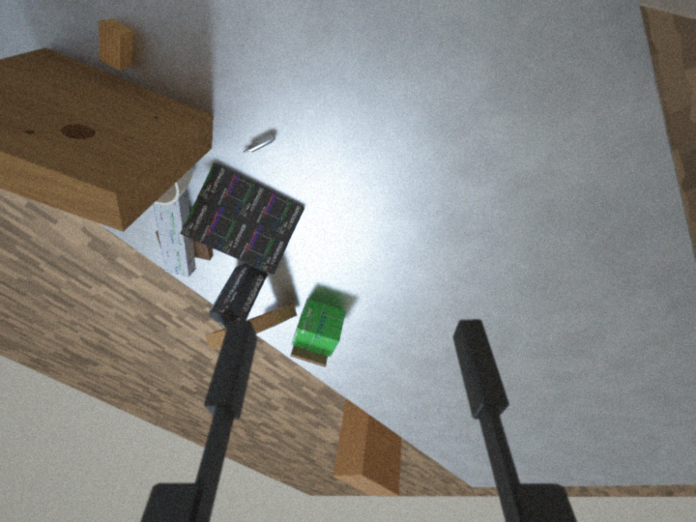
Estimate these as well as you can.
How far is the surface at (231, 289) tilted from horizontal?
90°
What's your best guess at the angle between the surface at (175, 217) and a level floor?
9°
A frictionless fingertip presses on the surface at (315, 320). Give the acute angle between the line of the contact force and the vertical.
90°
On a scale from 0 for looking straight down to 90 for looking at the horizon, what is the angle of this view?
44°
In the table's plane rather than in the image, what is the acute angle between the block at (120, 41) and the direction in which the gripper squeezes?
60°
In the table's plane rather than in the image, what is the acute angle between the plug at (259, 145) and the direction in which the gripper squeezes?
27°
